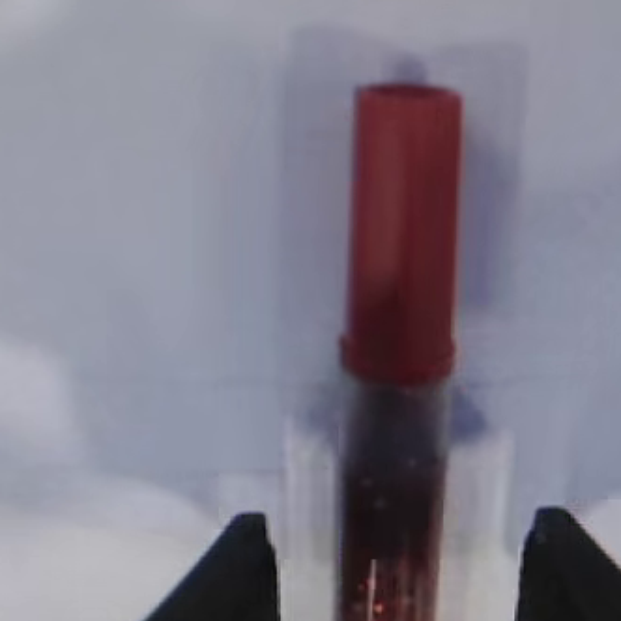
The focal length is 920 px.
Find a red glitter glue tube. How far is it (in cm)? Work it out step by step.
Location: (395, 346)
Edge pixels: (341, 455), (445, 458)
Apparent span = √((445 - 341)² + (458 - 455)²) = 104 px
True span ≈ 1.3 cm
Distance from the camera = focal length × true span / apparent span = 920 × 1.3 / 104 = 11.5 cm
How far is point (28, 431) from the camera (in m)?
0.126
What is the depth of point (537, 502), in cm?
12.8
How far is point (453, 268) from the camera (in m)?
0.105
